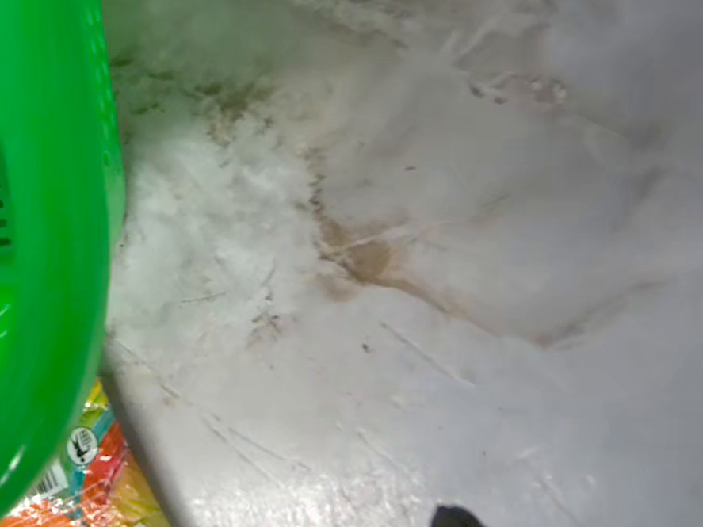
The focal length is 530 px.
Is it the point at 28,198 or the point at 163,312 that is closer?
the point at 28,198

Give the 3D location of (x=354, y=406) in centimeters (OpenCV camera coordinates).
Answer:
(-0.1, 4.2, 18.0)

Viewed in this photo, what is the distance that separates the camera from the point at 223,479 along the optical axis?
7.35 inches

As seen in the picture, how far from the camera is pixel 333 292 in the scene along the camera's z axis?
0.173 m

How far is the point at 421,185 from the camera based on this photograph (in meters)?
0.167

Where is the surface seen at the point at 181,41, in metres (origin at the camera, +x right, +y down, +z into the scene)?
(-0.053, -0.066, 0.159)

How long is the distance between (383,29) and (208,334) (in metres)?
0.104

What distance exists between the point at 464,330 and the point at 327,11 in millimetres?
96

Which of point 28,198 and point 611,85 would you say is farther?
point 611,85

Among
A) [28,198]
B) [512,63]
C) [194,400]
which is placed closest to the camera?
[28,198]

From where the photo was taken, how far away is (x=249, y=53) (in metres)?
0.160

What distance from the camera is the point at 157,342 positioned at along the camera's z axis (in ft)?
0.584

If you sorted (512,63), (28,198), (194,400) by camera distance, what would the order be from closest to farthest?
(28,198) → (512,63) → (194,400)

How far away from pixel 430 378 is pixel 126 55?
0.135 m

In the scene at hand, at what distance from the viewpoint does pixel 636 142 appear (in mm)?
164

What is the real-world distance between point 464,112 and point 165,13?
9.4 cm

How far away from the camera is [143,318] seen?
17.7cm

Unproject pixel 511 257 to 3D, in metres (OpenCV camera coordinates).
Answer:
(0.041, -0.002, 0.170)

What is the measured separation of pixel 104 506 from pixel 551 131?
17.5 centimetres

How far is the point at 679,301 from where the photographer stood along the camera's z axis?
0.564 ft

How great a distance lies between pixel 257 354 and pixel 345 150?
0.067 m

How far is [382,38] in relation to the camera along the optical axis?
0.522 ft
